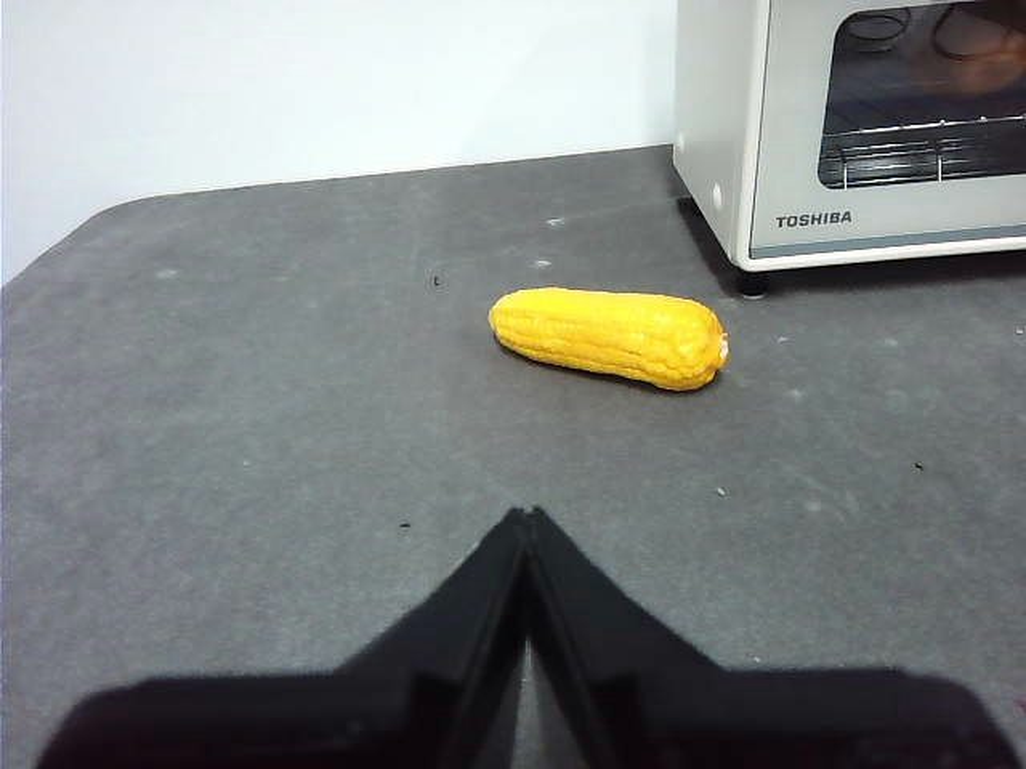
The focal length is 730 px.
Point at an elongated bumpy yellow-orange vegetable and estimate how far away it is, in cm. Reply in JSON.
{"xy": [658, 340], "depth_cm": 34.8}
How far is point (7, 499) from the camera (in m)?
0.340
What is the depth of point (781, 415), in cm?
34.3
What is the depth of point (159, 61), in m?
0.657
